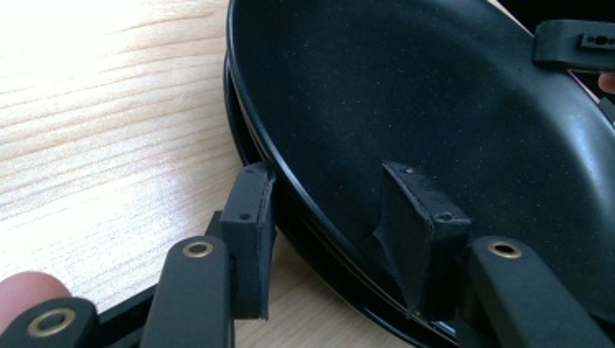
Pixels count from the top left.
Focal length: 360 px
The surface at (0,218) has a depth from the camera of 10.5 cm.
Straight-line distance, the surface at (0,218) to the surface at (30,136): 3.1 cm.
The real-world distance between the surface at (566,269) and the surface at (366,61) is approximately 13.6 cm.
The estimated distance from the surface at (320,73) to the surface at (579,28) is 15.0 cm.
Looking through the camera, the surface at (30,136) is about 12.1 cm away.
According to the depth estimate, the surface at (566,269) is 16.5 cm from the camera.
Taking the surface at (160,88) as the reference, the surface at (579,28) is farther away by 4.6 cm.
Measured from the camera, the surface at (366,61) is 18.8 cm away.
